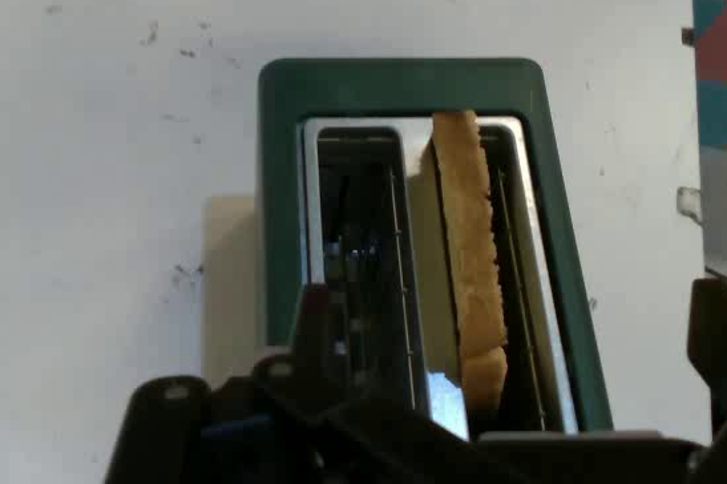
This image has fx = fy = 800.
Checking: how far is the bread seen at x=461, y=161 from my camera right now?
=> In this image, the depth of the bread seen at x=461, y=161 is roughly 27.3 cm.
